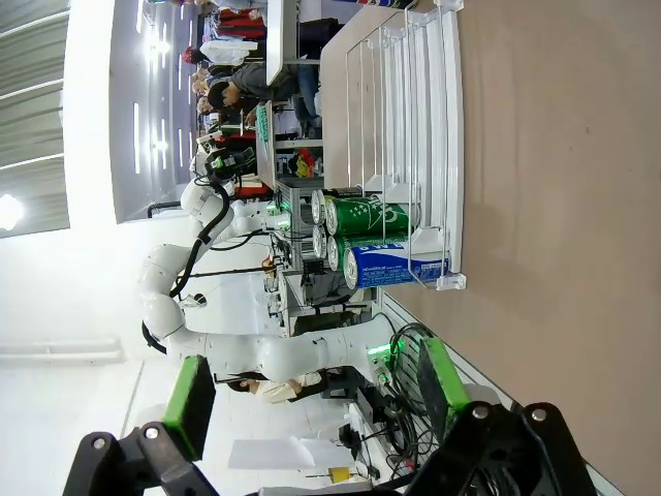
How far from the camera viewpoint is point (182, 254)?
42.03 inches

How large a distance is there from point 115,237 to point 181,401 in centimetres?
482.9

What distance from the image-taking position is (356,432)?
4.119ft

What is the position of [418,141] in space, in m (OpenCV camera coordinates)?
(0.128, -0.176, 0.527)

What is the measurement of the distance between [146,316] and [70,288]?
168.92 inches

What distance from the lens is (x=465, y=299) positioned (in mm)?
468

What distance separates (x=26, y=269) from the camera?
3825 millimetres

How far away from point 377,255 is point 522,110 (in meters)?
0.238

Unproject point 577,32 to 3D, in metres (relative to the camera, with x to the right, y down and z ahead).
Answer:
(0.212, -0.197, 0.230)

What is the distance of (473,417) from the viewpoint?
0.310 ft

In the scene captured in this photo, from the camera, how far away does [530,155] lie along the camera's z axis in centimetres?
32.6

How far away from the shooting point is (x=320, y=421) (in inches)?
140.09

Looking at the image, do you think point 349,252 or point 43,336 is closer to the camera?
point 349,252

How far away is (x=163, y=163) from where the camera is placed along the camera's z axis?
20.102ft

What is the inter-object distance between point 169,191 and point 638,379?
7.311m

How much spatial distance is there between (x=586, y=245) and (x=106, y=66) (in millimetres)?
5087

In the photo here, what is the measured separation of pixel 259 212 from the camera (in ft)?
9.935

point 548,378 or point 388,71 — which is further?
point 388,71

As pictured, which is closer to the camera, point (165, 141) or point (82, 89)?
point (82, 89)

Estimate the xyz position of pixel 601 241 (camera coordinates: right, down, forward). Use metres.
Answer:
(0.224, -0.015, 0.255)

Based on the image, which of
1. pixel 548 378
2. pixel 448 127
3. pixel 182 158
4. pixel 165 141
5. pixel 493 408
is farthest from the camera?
pixel 182 158

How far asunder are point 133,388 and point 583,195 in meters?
4.767

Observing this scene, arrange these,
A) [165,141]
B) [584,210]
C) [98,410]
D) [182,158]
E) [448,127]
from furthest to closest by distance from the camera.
1. [182,158]
2. [165,141]
3. [98,410]
4. [448,127]
5. [584,210]
